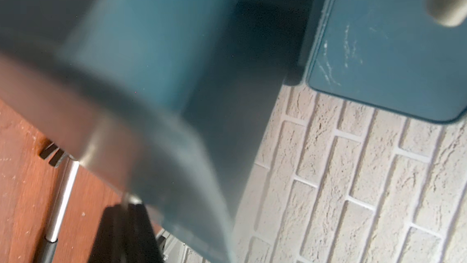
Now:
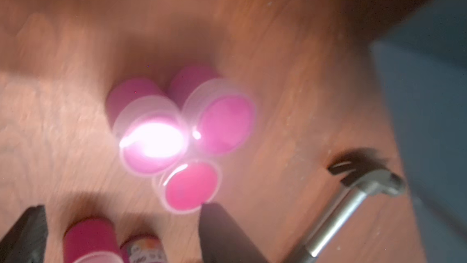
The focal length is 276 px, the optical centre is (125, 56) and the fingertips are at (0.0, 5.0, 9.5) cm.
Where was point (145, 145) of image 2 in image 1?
out of view
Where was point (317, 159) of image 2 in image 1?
[25, 150]
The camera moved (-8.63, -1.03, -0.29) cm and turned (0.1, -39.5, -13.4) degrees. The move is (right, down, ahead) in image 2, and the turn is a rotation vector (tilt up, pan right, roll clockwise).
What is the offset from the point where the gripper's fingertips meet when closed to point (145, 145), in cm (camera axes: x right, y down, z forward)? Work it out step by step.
Same point in image 1: out of view, so can't triangulate
Estimated depth: about 11.8 cm
Right of the camera: about 0.8 cm
Down from the camera: about 3.5 cm
Offset = (right, down, depth) - fingertips = (0.8, 3.5, 11.8) - (0.0, 5.0, 9.5) = (0.8, -1.5, 2.3) cm
Would the fingertips close on that exact spot? no
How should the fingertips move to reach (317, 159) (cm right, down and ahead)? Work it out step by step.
Same point in image 1: (25, 150)
Lens distortion: small
Without the rotation = (25, 150) rotated by (-0.1, 39.5, 13.4) degrees = (202, 146)
Parallax in x = 202 - 317 = -115 px
Pixels from centre = 202 - 125 = 77 px
Depth = (focal length * move right - pixels from centre * move ahead) / parallax = (276 * (-8.63) - 77 * (-0.29)) / (-115) = (-2381.88 - (-22.33)) / (-115) = -2359.55 / (-115) = 20.5 cm
Right of the camera: about 14.3 cm
Down from the camera: about 7.1 cm
Offset = (right, down, depth) - fingertips = (14.3, 7.1, 20.5) - (0.0, 5.0, 9.5) = (14.3, 2.1, 11.0) cm
Would the fingertips close on that exact spot? no
